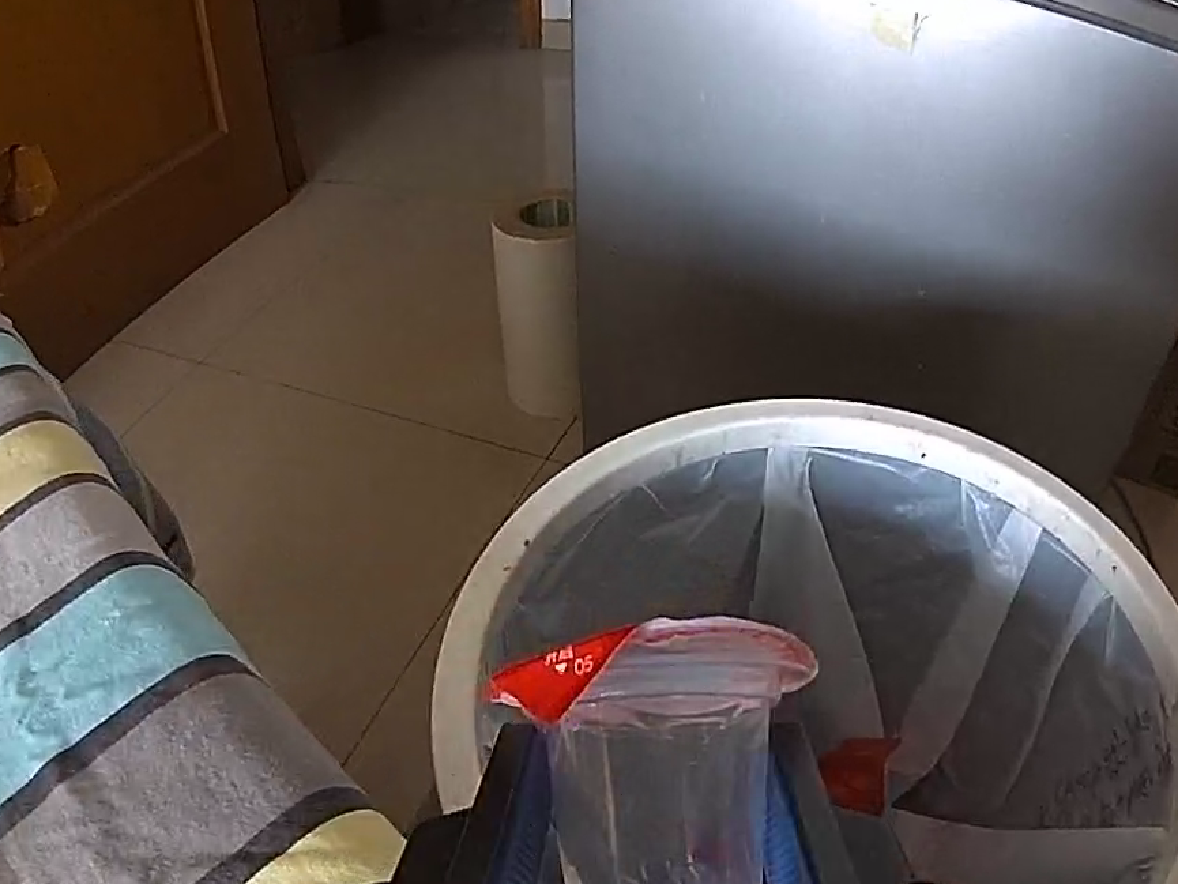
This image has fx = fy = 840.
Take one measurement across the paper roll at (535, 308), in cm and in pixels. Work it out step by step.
True size ≈ 26.5 cm
Edge pixels: (533, 195), (538, 416)
Size in pixels = √((538 − 533)² + (416 − 195)²) = 221 px
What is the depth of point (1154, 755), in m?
0.233
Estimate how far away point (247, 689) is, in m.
0.183
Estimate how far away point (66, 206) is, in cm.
96.3
